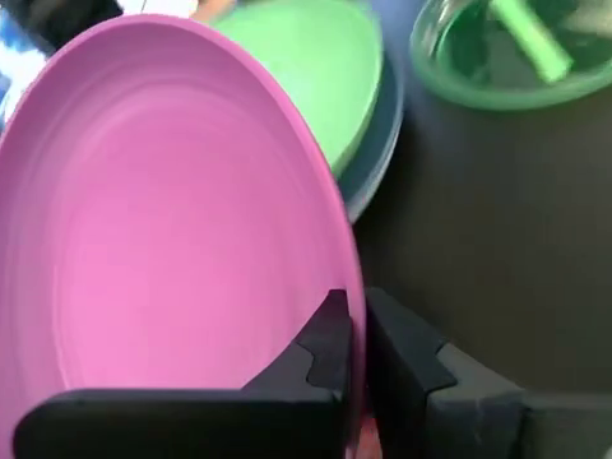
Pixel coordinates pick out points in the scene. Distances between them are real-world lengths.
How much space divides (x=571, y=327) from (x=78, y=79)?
0.228 m

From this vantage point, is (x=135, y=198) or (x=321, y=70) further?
(x=321, y=70)

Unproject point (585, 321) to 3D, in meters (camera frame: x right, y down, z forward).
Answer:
(0.125, 0.041, 0.180)

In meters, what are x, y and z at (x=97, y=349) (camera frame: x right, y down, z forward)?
(-0.086, 0.050, 0.170)

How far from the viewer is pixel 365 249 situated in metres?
0.245

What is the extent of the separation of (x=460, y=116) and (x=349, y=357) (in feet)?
0.757

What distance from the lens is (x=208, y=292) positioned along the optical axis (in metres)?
0.146

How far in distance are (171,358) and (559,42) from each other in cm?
28.5

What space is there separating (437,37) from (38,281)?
0.966 ft

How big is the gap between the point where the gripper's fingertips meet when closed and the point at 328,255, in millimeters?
15

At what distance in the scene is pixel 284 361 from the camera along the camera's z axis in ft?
0.216

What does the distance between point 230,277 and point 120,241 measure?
0.055 metres

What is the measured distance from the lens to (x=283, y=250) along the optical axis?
0.128 metres

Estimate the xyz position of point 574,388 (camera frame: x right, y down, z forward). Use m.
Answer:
(0.114, 0.067, 0.170)

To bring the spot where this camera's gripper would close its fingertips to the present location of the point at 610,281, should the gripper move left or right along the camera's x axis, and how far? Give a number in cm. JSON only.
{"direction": "right", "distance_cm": 12.6}

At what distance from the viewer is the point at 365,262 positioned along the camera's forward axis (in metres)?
0.241

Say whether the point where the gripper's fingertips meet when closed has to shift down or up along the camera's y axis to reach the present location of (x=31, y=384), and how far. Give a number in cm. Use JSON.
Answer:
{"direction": "down", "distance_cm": 4.6}

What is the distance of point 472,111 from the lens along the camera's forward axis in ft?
0.847

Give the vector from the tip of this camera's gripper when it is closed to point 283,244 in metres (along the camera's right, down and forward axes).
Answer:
(-0.019, -0.016, 0.019)

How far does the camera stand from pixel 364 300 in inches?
3.70

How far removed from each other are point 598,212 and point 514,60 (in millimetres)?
120

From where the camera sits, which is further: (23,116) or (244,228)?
(23,116)

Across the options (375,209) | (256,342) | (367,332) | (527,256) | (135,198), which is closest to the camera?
(367,332)

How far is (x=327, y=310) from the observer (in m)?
0.089

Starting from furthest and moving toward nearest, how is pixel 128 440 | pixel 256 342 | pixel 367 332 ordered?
pixel 256 342
pixel 367 332
pixel 128 440

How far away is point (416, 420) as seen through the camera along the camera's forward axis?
62 millimetres

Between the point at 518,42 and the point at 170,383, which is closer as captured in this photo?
the point at 170,383
